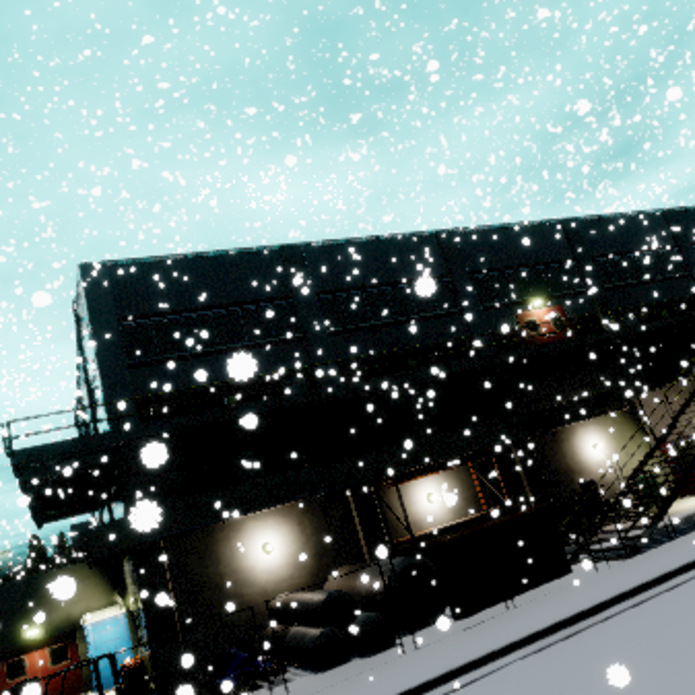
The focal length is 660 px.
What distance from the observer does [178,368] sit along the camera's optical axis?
24945 mm

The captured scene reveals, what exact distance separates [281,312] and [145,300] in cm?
542

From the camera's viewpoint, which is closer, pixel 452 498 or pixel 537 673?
pixel 452 498

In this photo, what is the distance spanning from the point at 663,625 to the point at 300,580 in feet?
45.9

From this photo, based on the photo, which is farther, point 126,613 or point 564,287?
point 564,287

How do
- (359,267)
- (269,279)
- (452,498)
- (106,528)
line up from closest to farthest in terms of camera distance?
(452,498) → (106,528) → (269,279) → (359,267)

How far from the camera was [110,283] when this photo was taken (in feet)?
81.6

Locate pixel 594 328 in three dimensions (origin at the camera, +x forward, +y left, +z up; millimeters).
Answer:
(33284, -12547, 1022)

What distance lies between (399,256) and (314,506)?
12.0 m

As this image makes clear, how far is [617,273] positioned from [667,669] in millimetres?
28393

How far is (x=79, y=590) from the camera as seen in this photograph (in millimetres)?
28488

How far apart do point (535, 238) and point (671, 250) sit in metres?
9.63

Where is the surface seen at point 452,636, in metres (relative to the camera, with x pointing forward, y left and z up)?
(16.14, -2.53, -6.89)

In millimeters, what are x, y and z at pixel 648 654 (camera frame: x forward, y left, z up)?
(11305, -5080, -5152)

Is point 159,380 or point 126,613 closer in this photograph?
point 159,380

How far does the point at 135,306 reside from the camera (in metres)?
25.1

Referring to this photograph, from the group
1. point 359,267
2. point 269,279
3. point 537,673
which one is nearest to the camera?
point 537,673

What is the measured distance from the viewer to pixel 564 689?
35.7 feet

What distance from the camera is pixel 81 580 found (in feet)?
94.0

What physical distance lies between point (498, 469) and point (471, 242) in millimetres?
11711

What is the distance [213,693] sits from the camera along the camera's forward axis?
17.6 metres

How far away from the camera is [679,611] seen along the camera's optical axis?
43.5ft

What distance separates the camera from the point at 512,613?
16.6m
